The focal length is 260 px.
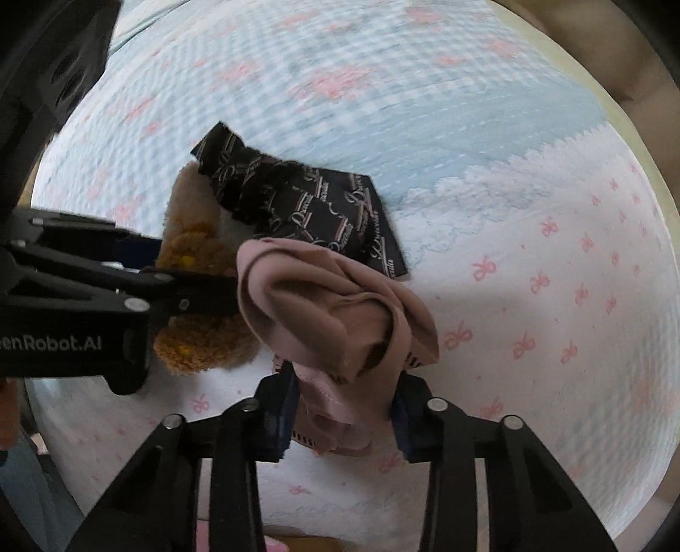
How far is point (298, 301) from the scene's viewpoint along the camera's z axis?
0.223 feet

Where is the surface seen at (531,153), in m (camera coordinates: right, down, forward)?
(0.133, -0.095, 0.130)

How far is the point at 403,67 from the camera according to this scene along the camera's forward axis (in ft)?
0.49

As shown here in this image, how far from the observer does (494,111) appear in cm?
13.7

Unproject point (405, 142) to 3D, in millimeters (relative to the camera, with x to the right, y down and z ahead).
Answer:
(40, -91, 143)

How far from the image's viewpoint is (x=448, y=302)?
127mm

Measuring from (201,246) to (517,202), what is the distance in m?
0.18

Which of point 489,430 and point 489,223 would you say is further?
point 489,223

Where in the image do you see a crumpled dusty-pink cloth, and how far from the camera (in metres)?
(336,314), 0.077 metres

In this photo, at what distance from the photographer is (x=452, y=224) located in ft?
0.43

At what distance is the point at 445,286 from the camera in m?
0.13

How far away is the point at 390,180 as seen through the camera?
14.1 centimetres

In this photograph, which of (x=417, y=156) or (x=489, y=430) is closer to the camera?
(x=489, y=430)

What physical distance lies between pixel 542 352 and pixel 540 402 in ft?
0.10

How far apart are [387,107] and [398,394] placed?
0.17 metres

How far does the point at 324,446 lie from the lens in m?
0.10

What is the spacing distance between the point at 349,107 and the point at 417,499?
10.02 inches

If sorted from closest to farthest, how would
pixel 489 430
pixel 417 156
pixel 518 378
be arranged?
pixel 489 430
pixel 518 378
pixel 417 156
